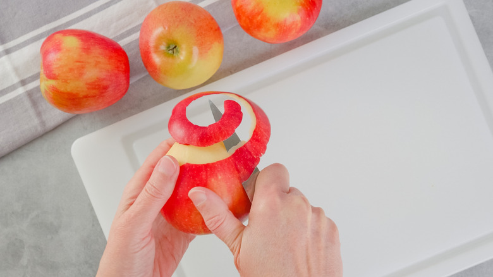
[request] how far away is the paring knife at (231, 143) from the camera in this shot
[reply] 0.443 meters
